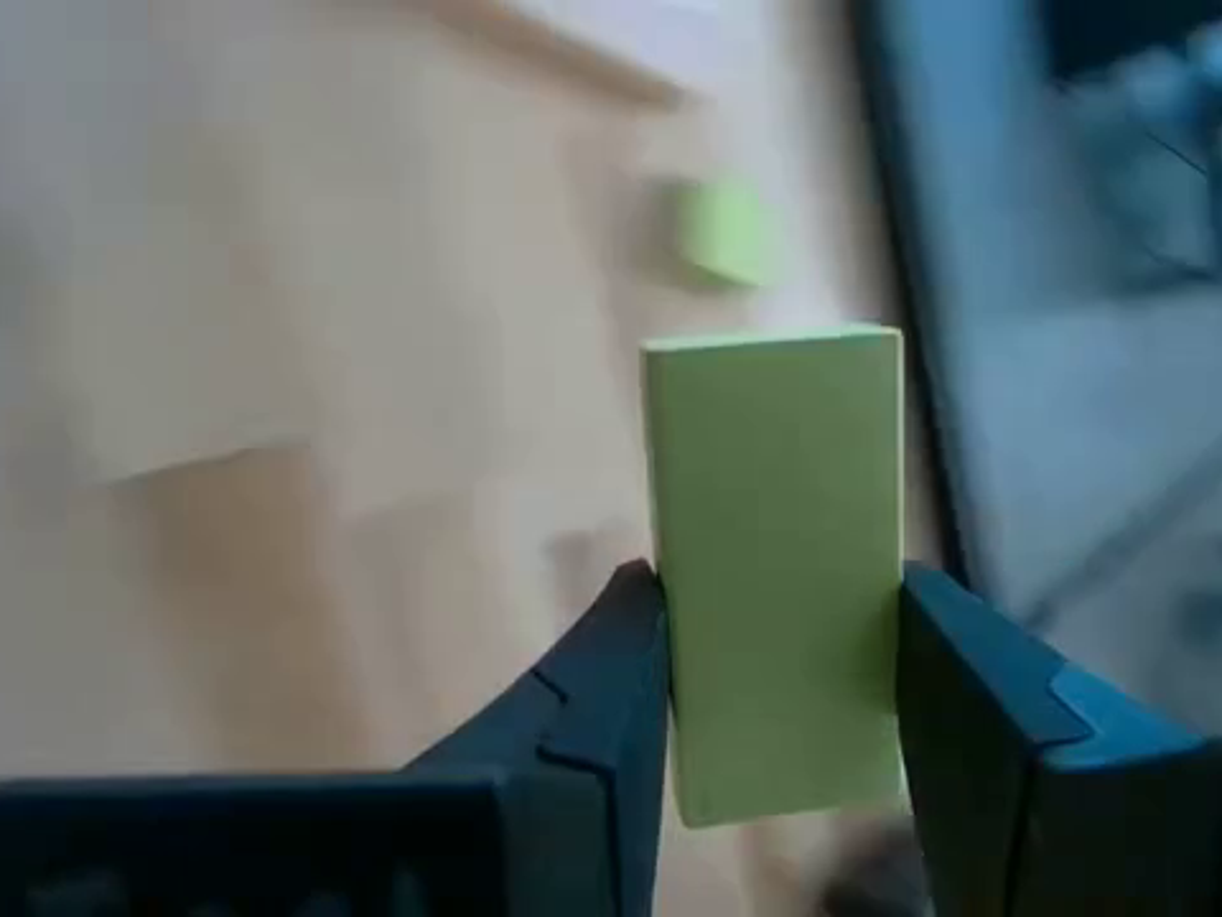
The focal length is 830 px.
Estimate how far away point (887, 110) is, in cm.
34.7
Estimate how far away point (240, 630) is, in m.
0.176
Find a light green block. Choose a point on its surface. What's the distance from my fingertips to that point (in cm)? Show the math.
Where the fingertips would meet: at (772, 603), depth: about 10.9 cm
Light green block: at (724, 243), depth: about 26.5 cm
Forward = object depth - fingertip depth = 26.5 - 10.9 = 15.6 cm
Right of the fingertips: about 0.0 cm
Down from the fingertips: about -8.9 cm
Straight-line distance = sqrt(forward^2 + right^2 + down^2) = sqrt(15.6^2 + 0.0^2 + (-8.9)^2) = 18.0 cm
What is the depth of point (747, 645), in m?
0.099
